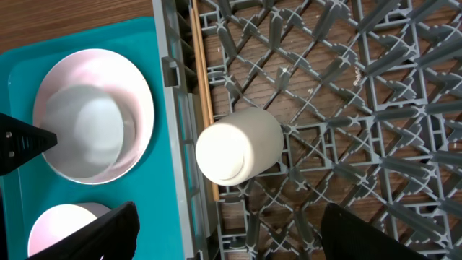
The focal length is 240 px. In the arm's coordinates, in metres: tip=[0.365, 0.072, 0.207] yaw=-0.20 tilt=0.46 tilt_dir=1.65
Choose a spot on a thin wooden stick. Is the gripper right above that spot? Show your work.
Thin wooden stick: at (203, 80)
Where the gripper would land: (245, 172)
Offset right in the image: about -0.058 m
Offset up in the image: about 0.096 m
Image right, in the arm's axes = (cos(yaw), sin(yaw)) = (cos(-0.20), sin(-0.20)) = (0.980, -0.199)
Image up, in the arm's axes = (-sin(yaw), cos(yaw)) = (0.199, 0.980)
Move = offset right * image right + offset up * image up = -0.058 * (0.980, -0.199) + 0.096 * (0.199, 0.980) = (-0.038, 0.106) m
Goal = tip + move = (0.365, 0.072) + (-0.038, 0.106) = (0.327, 0.178) m
Distance to move = sqrt((-0.038)^2 + 0.106^2) = 0.113 m
Lined up (within 0.02 m)? 0.113 >= 0.02, so no
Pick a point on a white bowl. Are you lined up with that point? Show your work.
White bowl: at (82, 118)
Where the gripper would land: (245, 172)
Offset right in the image: about -0.243 m
Offset up in the image: about 0.053 m
Image right, in the arm's axes = (cos(yaw), sin(yaw)) = (cos(-0.20), sin(-0.20)) = (0.980, -0.199)
Image up, in the arm's axes = (-sin(yaw), cos(yaw)) = (0.199, 0.980)
Move = offset right * image right + offset up * image up = -0.243 * (0.980, -0.199) + 0.053 * (0.199, 0.980) = (-0.228, 0.100) m
Goal = tip + move = (0.365, 0.072) + (-0.228, 0.100) = (0.137, 0.172) m
Distance to move = sqrt((-0.228)^2 + 0.100^2) = 0.249 m
Lined up (within 0.02 m)? 0.249 >= 0.02, so no
